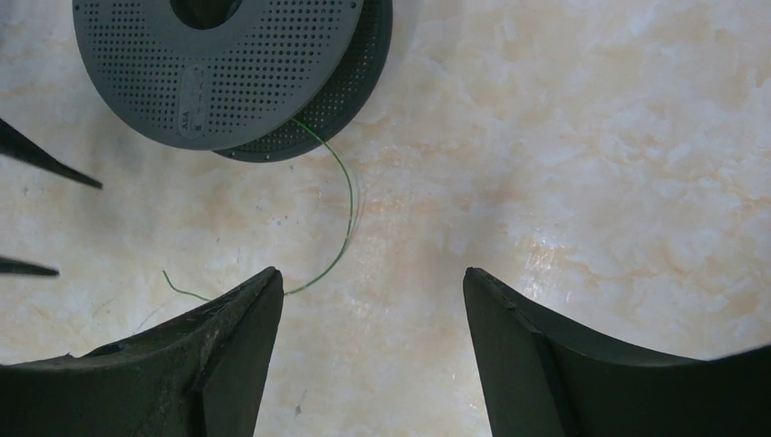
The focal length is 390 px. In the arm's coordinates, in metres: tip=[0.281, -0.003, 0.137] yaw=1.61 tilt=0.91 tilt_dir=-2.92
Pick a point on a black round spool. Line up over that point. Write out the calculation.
Black round spool: pixel (207, 81)
Spot straight below the gripper: (419, 255)
Offset right in the image ≈ -0.116 m
Offset up in the image ≈ 0.105 m
Image right, in the arm's axes = (cos(yaw), sin(yaw)) = (cos(1.61), sin(1.61)) = (-0.039, 0.999)
Image up, in the arm's axes = (-sin(yaw), cos(yaw)) = (-0.999, -0.039)
Move = offset right × image right + offset up × image up = -0.116 × (-0.039, 0.999) + 0.105 × (-0.999, -0.039) = (-0.100, -0.120) m
Goal = tip + move = (0.281, -0.003) + (-0.100, -0.120) = (0.181, -0.123) m
Length of the move = √((-0.100)² + (-0.120)²) = 0.156 m
Lined up to begin with (within 0.02 m)? 0.156 ≥ 0.02, so no
